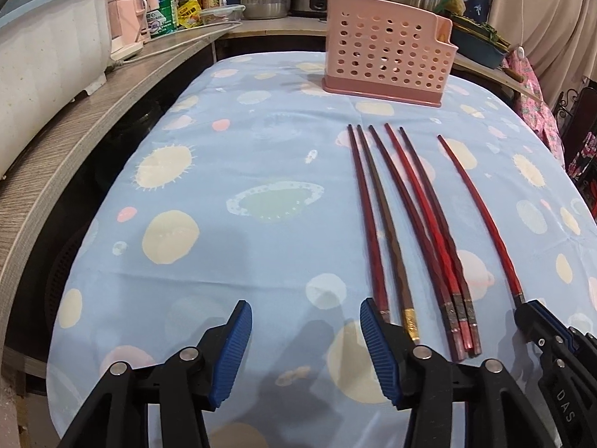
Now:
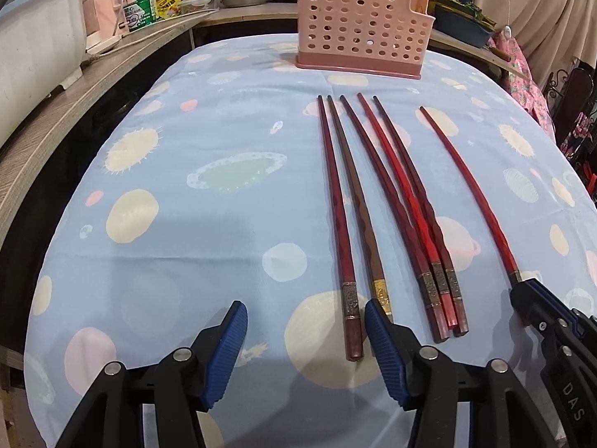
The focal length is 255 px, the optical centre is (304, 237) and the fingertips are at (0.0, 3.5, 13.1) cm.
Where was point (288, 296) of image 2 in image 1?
[330, 322]
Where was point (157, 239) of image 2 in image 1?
[198, 262]
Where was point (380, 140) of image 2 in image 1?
[407, 173]
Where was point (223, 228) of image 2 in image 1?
[267, 257]
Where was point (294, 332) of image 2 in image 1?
[335, 355]
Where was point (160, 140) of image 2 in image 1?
[194, 159]
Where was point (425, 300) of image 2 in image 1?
[446, 326]
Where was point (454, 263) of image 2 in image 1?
[471, 294]
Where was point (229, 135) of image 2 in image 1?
[266, 161]
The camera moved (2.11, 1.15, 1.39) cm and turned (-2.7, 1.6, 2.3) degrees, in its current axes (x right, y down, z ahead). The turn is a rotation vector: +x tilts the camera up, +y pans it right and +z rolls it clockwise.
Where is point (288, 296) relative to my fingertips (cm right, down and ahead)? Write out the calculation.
Same point in image 1: (330, 322)
Lens distortion: small
With the camera's turn undone = (330, 322) rotated by (2.7, -1.6, -2.3) degrees = (326, 308)
Shift in x = 326 - 288 = 38 px
Pixels from centre = 326 - 304 = 22 px
Depth = (focal length * move right - pixels from centre * move ahead) / shift = (255 * 2.11 - 22 * 1.39) / 38 = (538.05 - 30.58) / 38 = 507.47 / 38 = 13.4 cm
Right of the camera = (x - centre x) * depth / focal length = (288 - 304) * 13.4 / 255 = -0.8 cm
Down from the camera = (y - centre y) * depth / focal length = (296 - 237) * 13.4 / 255 = 3.1 cm
From the fingertips = (right, down, depth) - fingertips = (-0.8, 3.1, 13.4) - (0.0, 3.5, 13.1) = (-0.8, -0.4, 0.3) cm
Between the fingers? yes
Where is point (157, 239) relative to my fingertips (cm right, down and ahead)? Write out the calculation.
Same point in image 1: (198, 262)
Lens distortion: too large to triangulate
Depth by eye ≈ 14.5 cm
Right of the camera ≈ -9.5 cm
Down from the camera ≈ 0.1 cm
From the fingertips = (right, down, depth) - fingertips = (-9.5, 0.1, 14.5) - (0.0, 3.5, 13.1) = (-9.5, -3.4, 1.4) cm
Between the fingers? no
